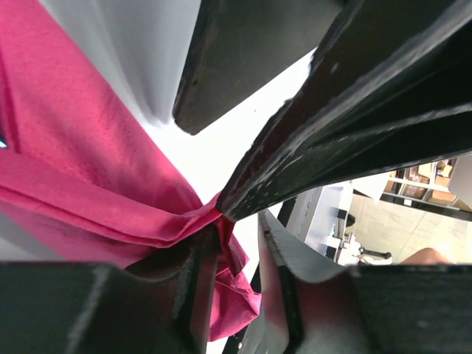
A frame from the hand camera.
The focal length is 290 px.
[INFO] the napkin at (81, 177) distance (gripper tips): 8.1cm.
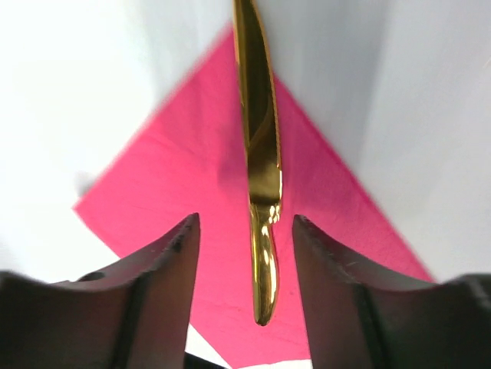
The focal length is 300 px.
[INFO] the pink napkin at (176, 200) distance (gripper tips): 6.5cm.
